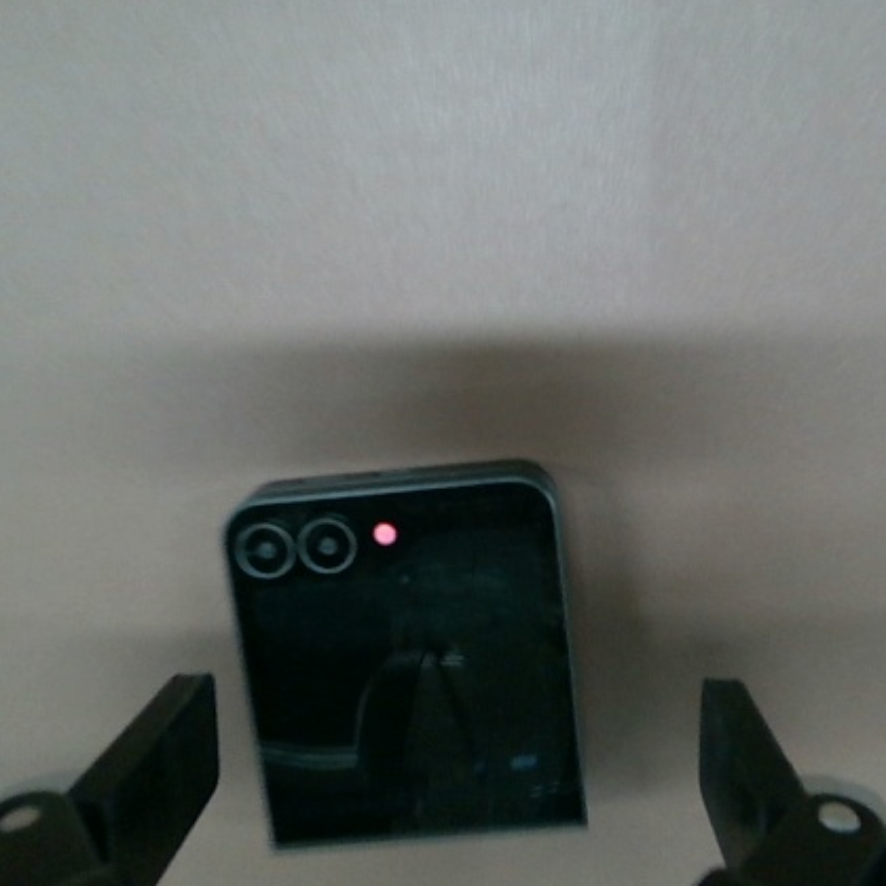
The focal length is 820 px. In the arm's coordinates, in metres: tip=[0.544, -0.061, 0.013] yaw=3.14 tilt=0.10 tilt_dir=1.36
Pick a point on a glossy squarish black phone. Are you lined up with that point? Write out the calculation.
Glossy squarish black phone: at (404, 656)
Where the gripper would land: (462, 683)
Error right in the picture ~ -0.011 m
Error up in the picture ~ 0.006 m
Picture right, in the arm's axes = (cos(yaw), sin(yaw)) = (cos(3.14), sin(3.14)) = (-1.000, 0.002)
Picture up, in the arm's axes = (-sin(yaw), cos(yaw)) = (-0.002, -1.000)
Move = error right * picture right + error up * picture up = -0.011 * (-1.000, 0.002) + 0.006 * (-0.002, -1.000) = (0.011, -0.006) m
Goal = tip + move = (0.544, -0.061) + (0.011, -0.006) = (0.555, -0.067) m
Length of the move = sqrt(0.011**2 + (-0.006)**2) = 0.013 m
Lined up (within 0.02 m)? 0.013 < 0.02, so yes
